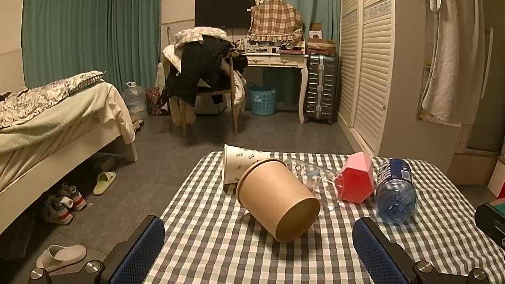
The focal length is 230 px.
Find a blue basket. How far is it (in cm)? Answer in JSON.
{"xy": [261, 96], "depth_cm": 240.0}
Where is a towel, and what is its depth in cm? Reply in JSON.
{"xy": [449, 95], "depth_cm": 88.6}
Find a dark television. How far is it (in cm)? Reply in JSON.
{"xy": [228, 11], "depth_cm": 223.1}
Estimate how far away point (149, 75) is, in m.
2.784
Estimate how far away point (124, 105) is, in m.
1.297
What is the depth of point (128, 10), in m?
2.411
